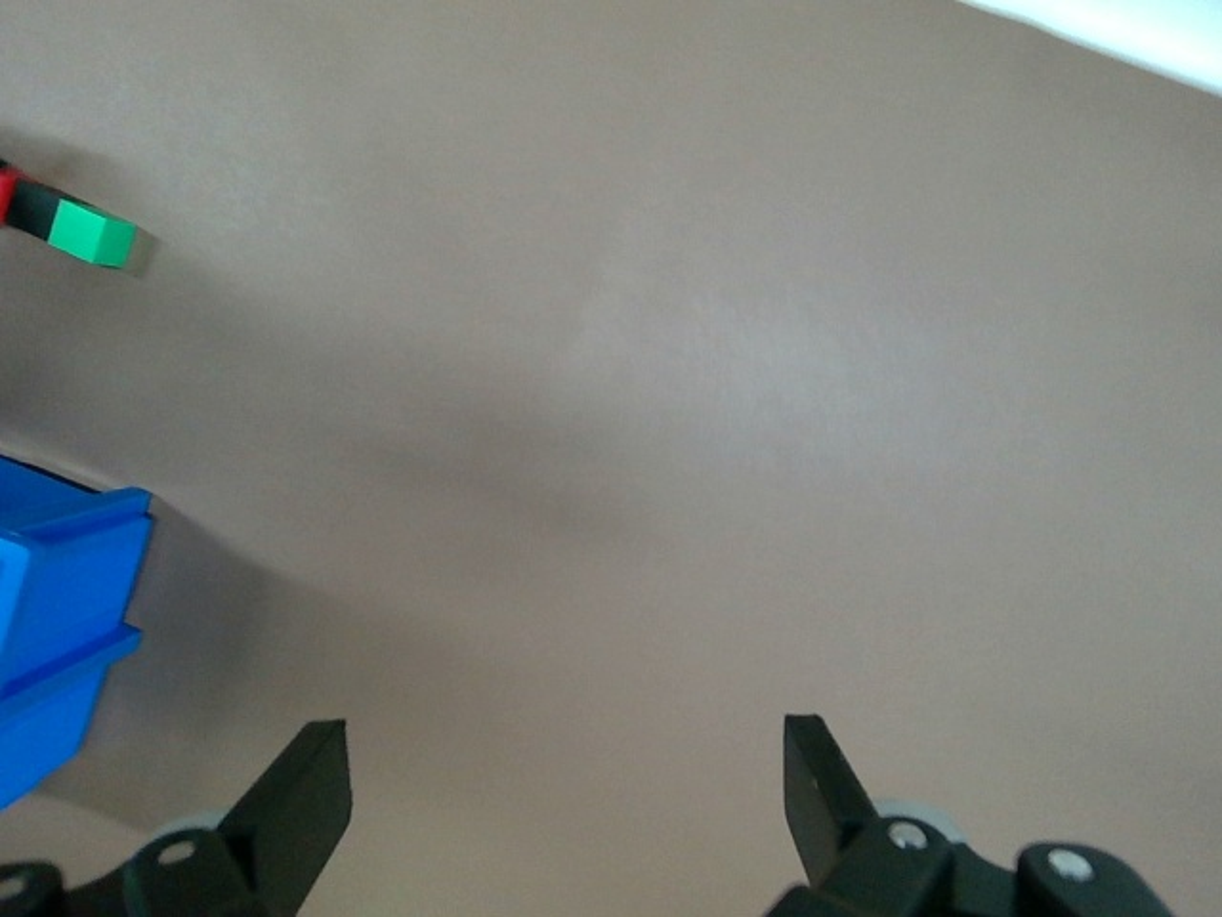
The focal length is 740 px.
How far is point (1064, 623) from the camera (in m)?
0.565
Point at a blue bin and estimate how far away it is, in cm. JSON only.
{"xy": [73, 543], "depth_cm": 49.5}
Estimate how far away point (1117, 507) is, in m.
0.551
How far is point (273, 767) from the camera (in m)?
0.129
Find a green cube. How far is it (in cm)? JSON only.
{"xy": [96, 237], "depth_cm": 54.0}
